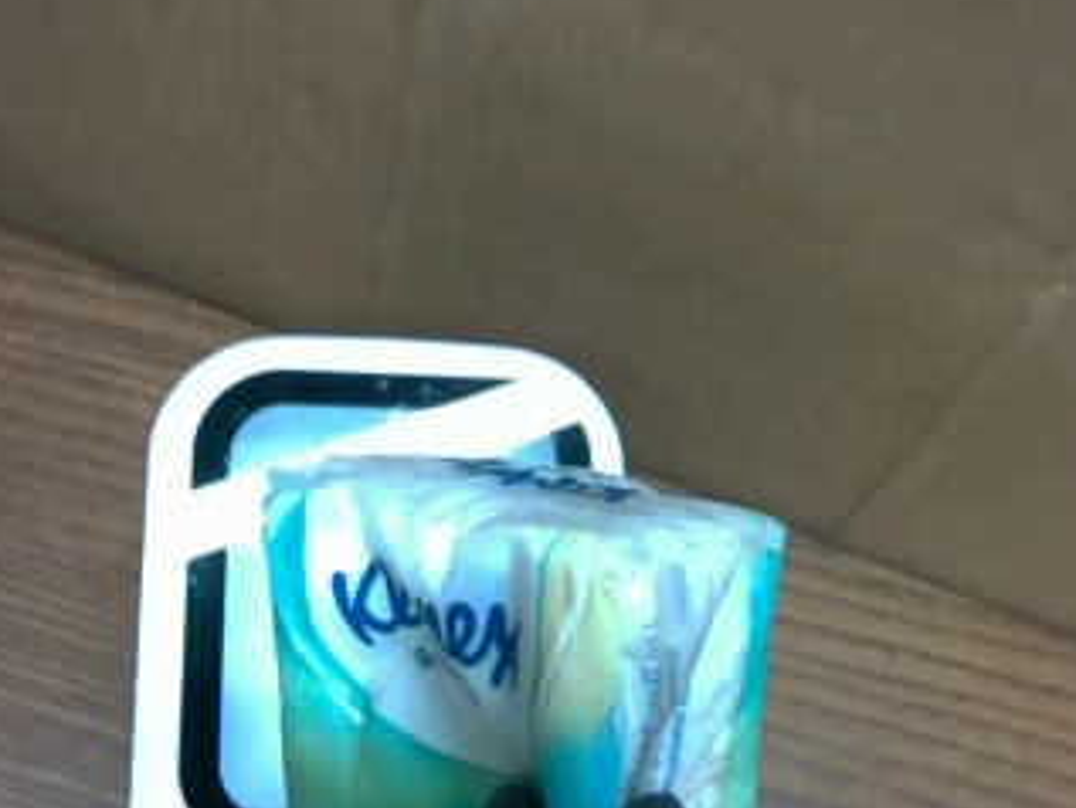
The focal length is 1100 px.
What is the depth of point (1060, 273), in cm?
23.5
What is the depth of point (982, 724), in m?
0.303
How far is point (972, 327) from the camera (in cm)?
25.2
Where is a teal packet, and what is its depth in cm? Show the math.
Pixel: (439, 622)
Edges: (286, 762), (760, 727)
Size in the image = sqrt((760 - 286)^2 + (762 - 727)^2) = 475 px
Real size: about 4.8 cm
Depth = focal length * real size / size in the image = 1100 * 4.8 / 475 = 11.1 cm
